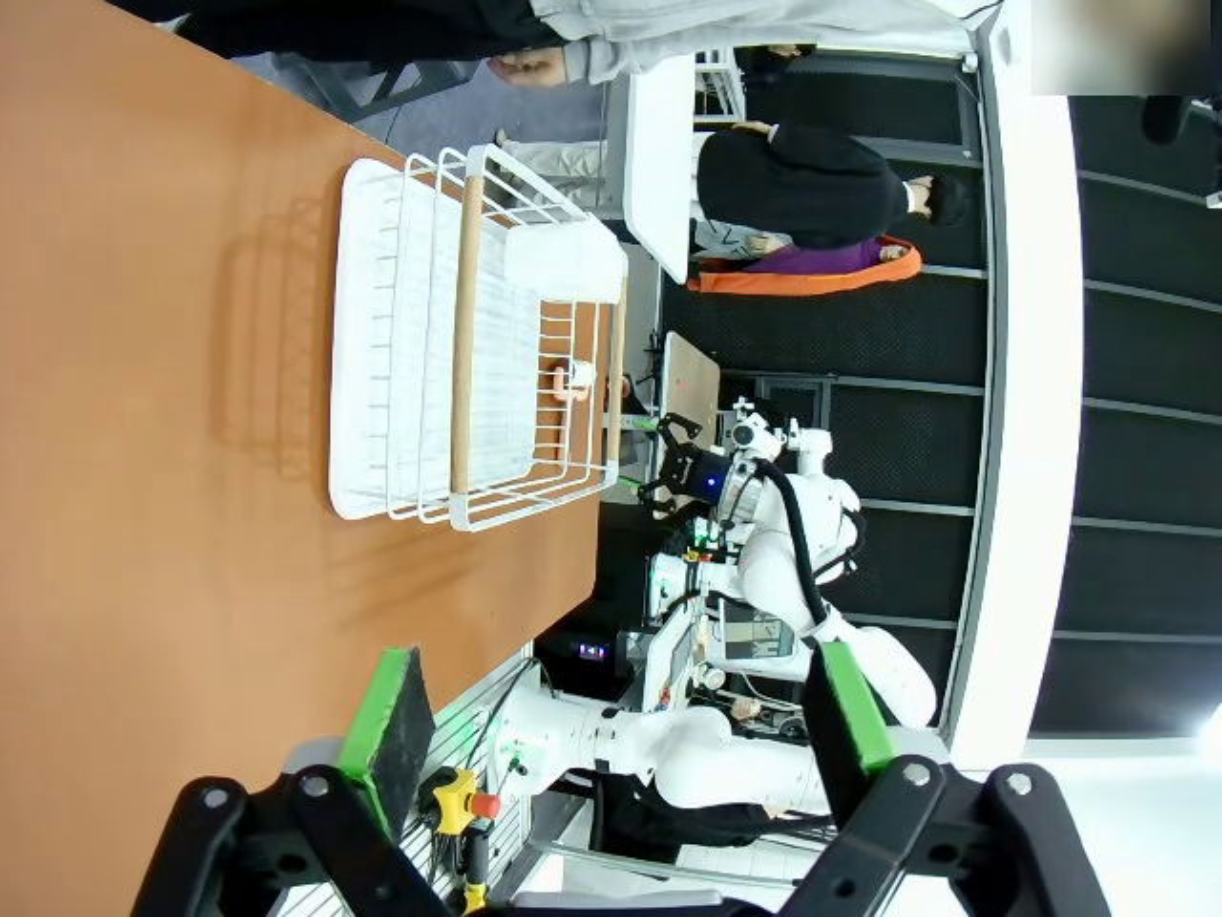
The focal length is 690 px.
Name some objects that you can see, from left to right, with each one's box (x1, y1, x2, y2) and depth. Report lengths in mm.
- gray chair: [275, 53, 479, 124], 1398 mm
- white wire dish rack: [328, 145, 624, 531], 875 mm
- white table: [596, 55, 695, 283], 1400 mm
- white table: [640, 600, 701, 713], 2525 mm
- white table: [649, 332, 720, 480], 2505 mm

